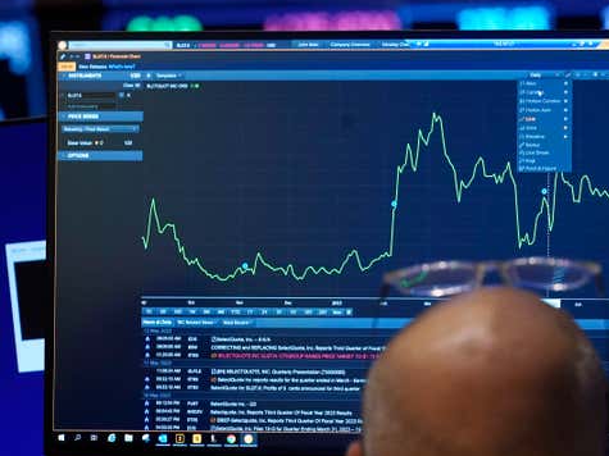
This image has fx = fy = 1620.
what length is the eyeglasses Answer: I'd say 13.9 centimeters.
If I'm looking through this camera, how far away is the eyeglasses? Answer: 97.7 centimeters.
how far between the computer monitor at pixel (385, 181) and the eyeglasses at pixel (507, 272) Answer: Somewhere around 26.6 centimeters.
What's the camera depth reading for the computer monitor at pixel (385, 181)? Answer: That's 122.2 centimeters.
